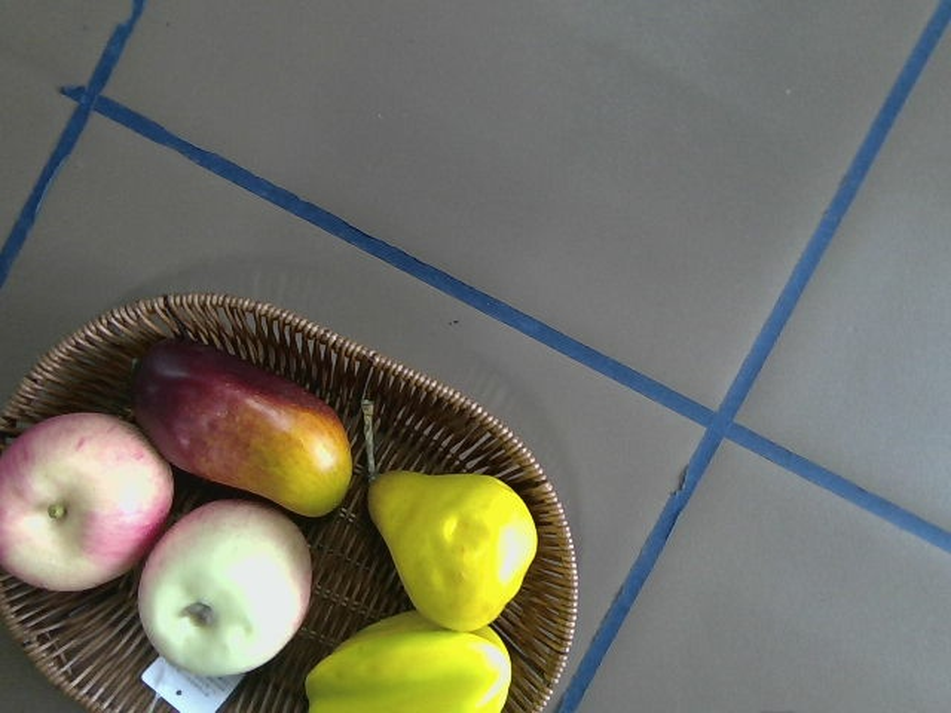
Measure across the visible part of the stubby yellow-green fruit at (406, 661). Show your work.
Real size ≈ 9.2 cm
Opposite edges: (320, 661), (510, 661)
Size in pixels = 510 - 320 = 190 px
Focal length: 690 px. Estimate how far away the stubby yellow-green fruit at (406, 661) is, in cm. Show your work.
Depth = focal length × real size / size in pixels = 690 × 9.2 / 190 = 33.4 cm
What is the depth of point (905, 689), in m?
0.385
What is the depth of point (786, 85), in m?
0.378
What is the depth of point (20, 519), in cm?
30.5
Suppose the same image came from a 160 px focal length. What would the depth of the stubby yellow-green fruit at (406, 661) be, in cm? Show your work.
Depth = focal length × real size / size in pixels = 160 × 9.2 / 190 = 7.7 cm
